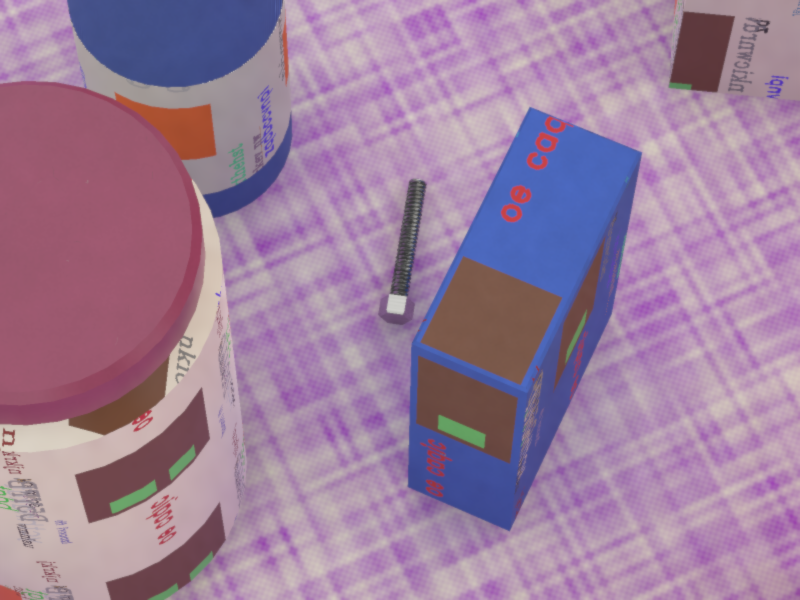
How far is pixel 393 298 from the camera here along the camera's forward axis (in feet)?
2.335

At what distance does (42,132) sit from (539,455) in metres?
0.171

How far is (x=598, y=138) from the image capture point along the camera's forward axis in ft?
2.082

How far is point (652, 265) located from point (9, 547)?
0.631 feet

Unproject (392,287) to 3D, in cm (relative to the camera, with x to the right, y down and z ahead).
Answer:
(-0.2, -0.3, 71.6)

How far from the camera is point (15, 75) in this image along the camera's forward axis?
74.6 centimetres

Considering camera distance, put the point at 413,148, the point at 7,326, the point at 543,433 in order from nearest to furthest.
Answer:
1. the point at 7,326
2. the point at 543,433
3. the point at 413,148

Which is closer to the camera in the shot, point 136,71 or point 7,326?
point 7,326

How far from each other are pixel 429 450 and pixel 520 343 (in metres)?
0.064

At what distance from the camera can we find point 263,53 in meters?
0.670

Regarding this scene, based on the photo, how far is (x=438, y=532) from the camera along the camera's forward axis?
0.694 m

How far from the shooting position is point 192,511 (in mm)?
645

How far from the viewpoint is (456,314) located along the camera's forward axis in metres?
0.616

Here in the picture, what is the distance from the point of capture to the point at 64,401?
0.559 m

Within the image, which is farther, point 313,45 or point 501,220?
point 313,45

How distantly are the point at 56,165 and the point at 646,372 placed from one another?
19.7 cm

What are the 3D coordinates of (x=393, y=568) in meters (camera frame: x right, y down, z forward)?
(-0.002, 0.067, 0.690)
